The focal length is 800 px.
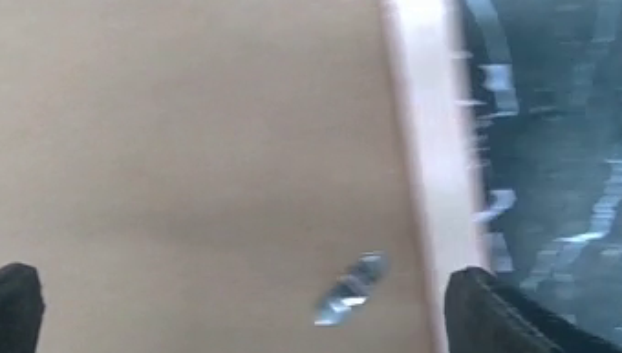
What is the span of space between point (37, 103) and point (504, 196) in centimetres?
12.9

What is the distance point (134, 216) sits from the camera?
218mm

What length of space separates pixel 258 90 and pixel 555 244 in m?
0.089

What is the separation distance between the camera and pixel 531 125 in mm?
208

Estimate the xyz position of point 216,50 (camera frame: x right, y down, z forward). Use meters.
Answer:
(-0.025, -0.033, 0.205)

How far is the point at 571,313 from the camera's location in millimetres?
218

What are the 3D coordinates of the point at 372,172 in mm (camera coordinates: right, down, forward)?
(16, -1, 206)

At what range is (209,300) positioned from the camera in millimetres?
219

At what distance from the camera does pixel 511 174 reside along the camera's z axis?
0.212m

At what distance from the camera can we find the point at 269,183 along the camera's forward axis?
0.210 m

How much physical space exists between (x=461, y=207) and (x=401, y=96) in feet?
0.107

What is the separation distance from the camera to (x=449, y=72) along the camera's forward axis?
19.8 centimetres

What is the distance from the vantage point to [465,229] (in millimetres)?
206

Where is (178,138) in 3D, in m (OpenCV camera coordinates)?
(-0.036, -0.010, 0.211)

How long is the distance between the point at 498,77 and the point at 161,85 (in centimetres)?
8.8

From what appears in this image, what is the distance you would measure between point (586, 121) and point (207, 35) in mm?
100

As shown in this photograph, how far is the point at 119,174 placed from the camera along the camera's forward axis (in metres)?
0.216

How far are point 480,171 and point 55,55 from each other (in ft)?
0.385
